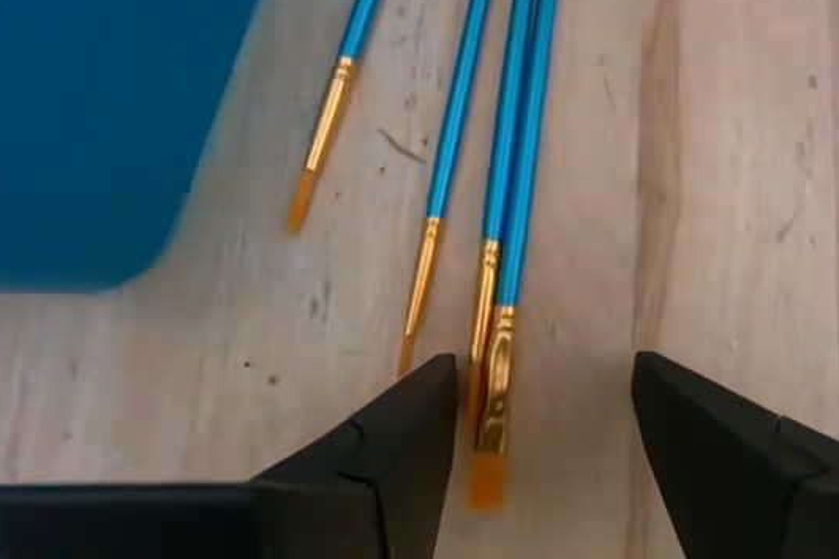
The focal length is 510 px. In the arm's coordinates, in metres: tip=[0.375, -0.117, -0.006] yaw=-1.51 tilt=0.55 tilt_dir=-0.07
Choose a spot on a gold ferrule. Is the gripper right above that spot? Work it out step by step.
Gold ferrule: at (492, 442)
Where the gripper would land: (539, 369)
Gap right in the picture ~ -0.010 m
Gap up in the picture ~ -0.015 m
Picture right, in the arm's axes = (cos(yaw), sin(yaw)) = (cos(-1.51), sin(-1.51)) = (0.061, -0.998)
Picture up, in the arm's axes = (-sin(yaw), cos(yaw)) = (0.998, 0.061)
Move = gap right * picture right + gap up * picture up = -0.010 * (0.061, -0.998) + (-0.015) * (0.998, 0.061) = (-0.016, 0.009) m
Target = tip + move = (0.375, -0.117) + (-0.016, 0.009) = (0.359, -0.108) m
Length of the move = sqrt((-0.016)**2 + 0.009**2) = 0.018 m
Lined up (within 0.02 m)? 0.018 < 0.02, so yes
